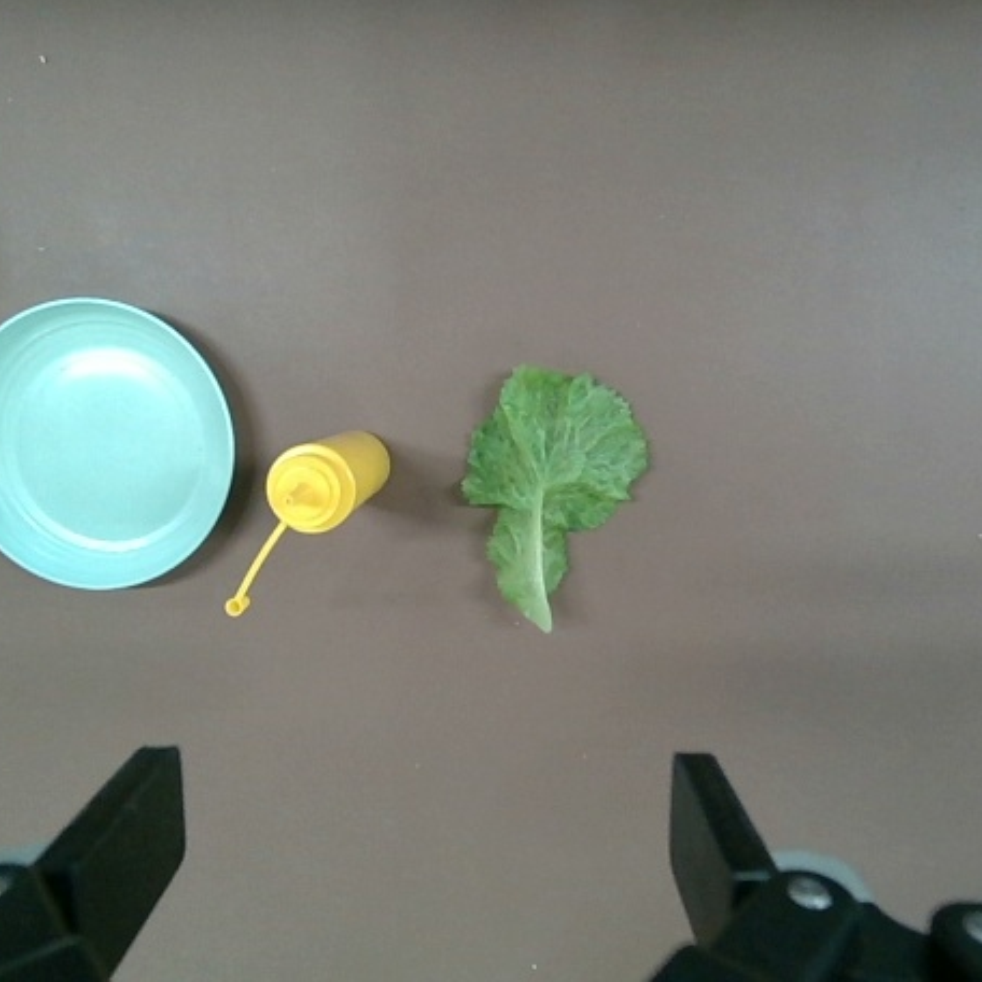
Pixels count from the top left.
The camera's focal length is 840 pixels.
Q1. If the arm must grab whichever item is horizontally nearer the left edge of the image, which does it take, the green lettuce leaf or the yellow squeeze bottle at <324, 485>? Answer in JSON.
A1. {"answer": "the yellow squeeze bottle"}

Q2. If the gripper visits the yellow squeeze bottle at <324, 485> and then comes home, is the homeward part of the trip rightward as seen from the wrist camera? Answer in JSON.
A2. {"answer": "yes"}

